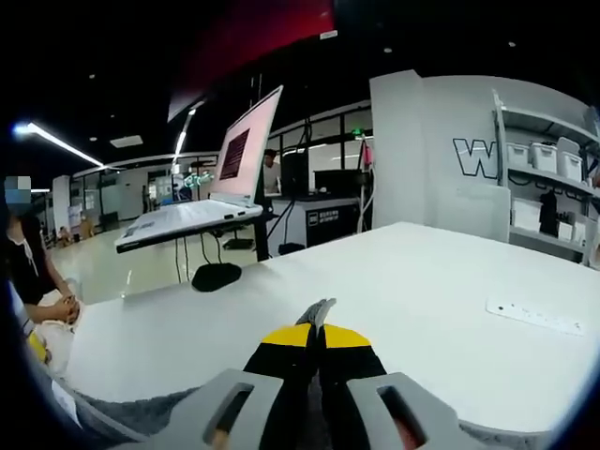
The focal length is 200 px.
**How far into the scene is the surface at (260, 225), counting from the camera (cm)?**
51.9 cm.

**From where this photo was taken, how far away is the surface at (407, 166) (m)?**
It's about 2.159 m away.

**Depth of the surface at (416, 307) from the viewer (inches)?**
The depth is 10.0 in.

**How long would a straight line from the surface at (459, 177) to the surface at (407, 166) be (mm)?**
They're about 700 mm apart.

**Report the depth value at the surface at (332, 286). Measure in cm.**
33.1 cm or so.

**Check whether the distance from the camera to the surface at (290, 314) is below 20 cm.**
No

